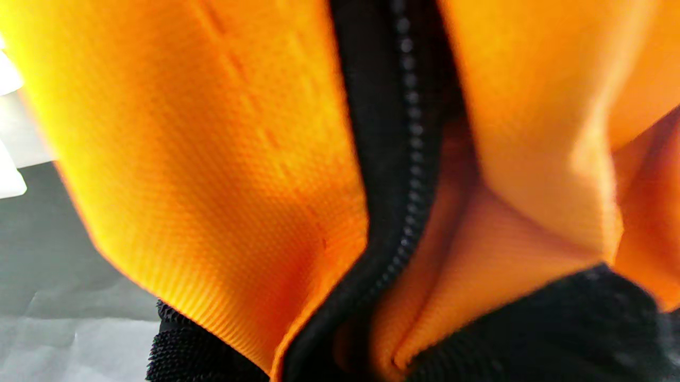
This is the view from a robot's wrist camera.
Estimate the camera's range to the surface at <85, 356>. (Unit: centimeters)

44.4

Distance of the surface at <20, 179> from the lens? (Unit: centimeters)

43.5

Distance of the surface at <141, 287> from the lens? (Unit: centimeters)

49.5

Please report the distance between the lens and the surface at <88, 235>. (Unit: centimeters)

46.8

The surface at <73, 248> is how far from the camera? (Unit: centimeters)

45.4

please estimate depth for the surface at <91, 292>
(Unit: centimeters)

45.6

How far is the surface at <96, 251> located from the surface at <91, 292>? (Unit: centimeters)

6.4

